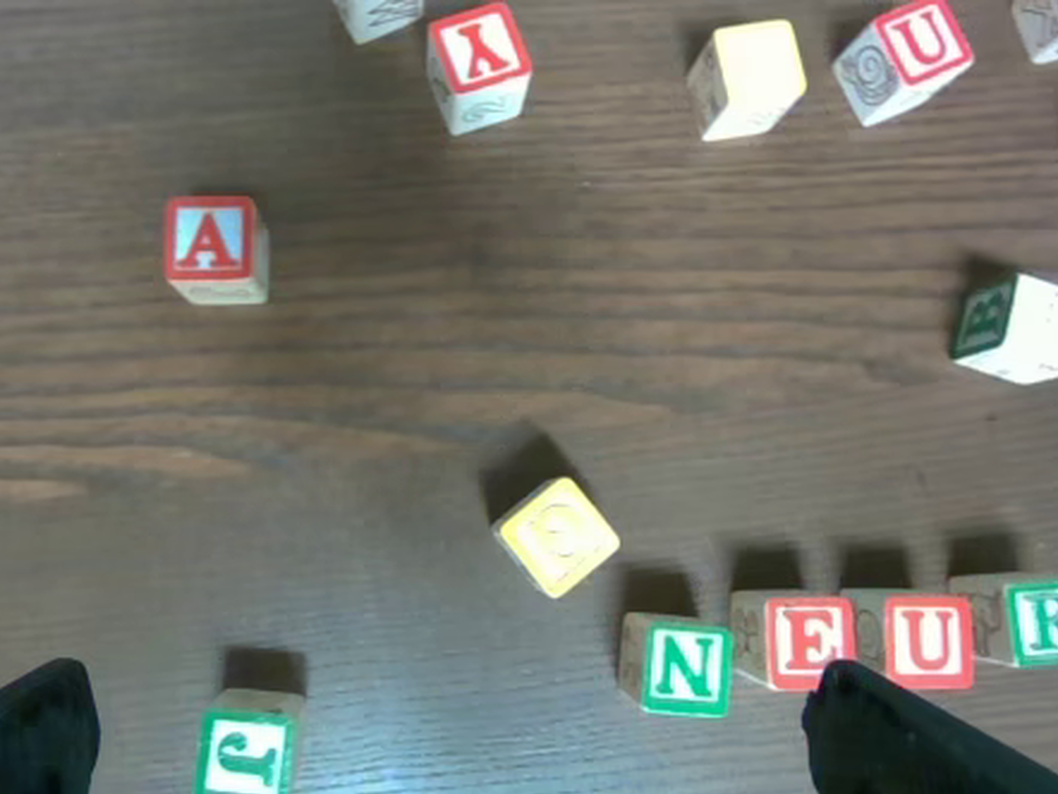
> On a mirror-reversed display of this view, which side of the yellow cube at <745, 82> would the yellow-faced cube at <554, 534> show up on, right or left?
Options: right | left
right
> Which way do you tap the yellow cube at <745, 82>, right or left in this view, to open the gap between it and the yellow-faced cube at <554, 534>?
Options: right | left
right
